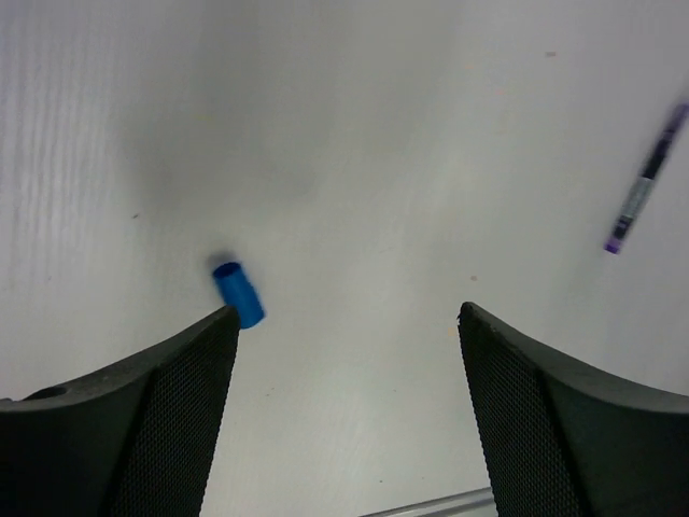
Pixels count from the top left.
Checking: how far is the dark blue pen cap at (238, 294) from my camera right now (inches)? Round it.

8

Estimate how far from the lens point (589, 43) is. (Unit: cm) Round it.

23

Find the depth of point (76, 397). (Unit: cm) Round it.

7

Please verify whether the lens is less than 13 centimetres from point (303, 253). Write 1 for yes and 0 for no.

0

